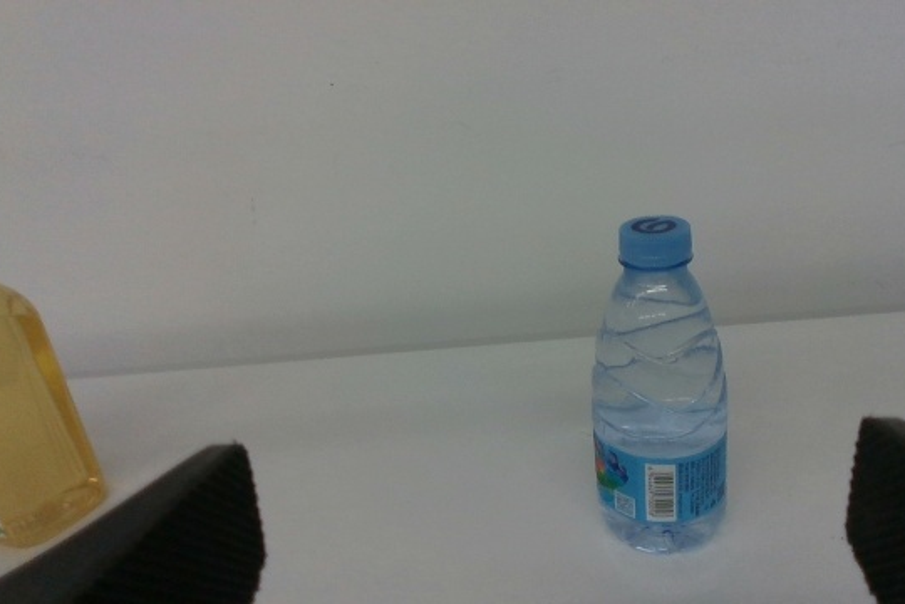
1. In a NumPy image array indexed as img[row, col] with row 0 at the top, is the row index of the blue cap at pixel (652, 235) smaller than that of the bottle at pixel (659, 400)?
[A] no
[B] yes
B
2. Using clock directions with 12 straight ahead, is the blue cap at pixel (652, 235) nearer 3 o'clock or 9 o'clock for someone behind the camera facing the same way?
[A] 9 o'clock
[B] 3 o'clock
B
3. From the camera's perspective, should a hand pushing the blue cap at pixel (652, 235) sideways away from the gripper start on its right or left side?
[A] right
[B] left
B
